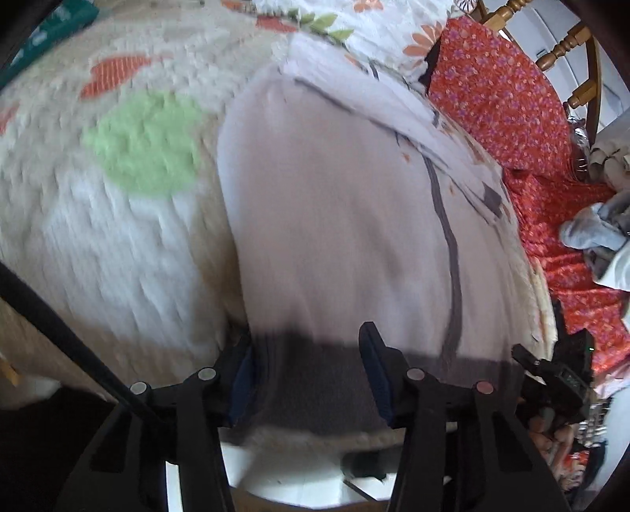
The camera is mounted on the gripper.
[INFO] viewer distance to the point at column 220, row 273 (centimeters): 11.6
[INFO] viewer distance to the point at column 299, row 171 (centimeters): 15.4
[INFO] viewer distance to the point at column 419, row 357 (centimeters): 15.2
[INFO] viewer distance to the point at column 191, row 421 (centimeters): 5.1
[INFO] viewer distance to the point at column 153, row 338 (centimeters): 9.9
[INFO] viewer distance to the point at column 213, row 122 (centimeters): 13.3
